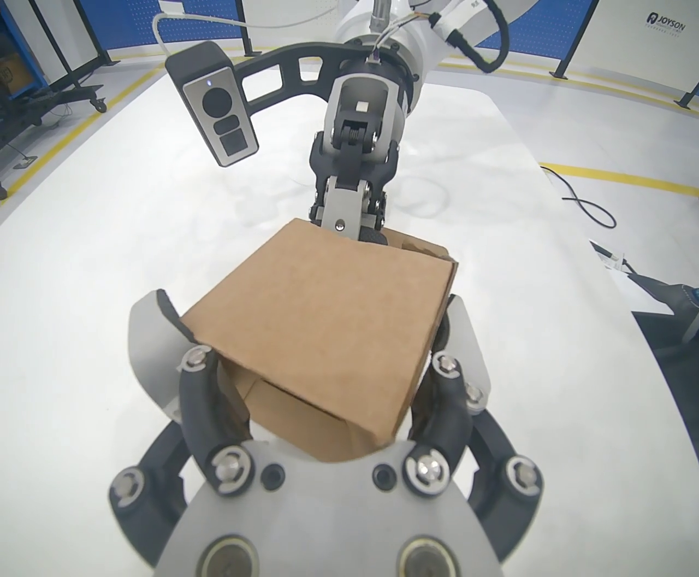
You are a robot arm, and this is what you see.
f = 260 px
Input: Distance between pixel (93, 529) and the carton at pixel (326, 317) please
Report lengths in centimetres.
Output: Approx. 15.9 centimetres.
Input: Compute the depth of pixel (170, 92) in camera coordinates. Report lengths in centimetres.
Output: Approx. 40.2 centimetres.
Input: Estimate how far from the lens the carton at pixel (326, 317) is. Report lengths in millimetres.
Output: Approx. 94 millimetres.
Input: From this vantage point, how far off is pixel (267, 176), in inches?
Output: Approx. 11.1 inches.
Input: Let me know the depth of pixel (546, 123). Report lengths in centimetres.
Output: Approx. 167.1 centimetres.
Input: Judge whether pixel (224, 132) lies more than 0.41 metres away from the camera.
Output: No.
